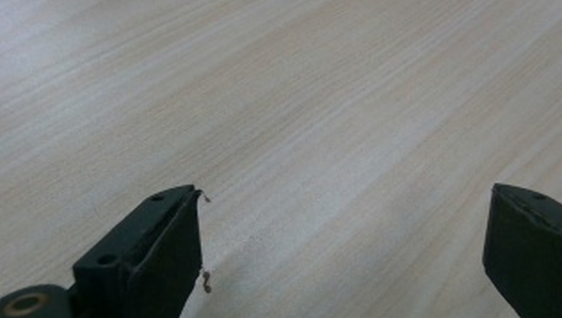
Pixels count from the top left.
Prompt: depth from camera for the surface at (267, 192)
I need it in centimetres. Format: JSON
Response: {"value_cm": 13}

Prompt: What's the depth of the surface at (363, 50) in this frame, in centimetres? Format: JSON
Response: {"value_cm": 17}

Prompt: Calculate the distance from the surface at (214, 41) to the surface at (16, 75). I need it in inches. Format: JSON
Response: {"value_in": 3}

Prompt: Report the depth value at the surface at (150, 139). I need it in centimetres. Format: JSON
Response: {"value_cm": 14}

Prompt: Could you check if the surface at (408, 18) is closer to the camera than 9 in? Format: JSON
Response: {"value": true}

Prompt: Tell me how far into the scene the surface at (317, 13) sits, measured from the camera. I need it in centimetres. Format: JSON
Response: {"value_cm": 18}

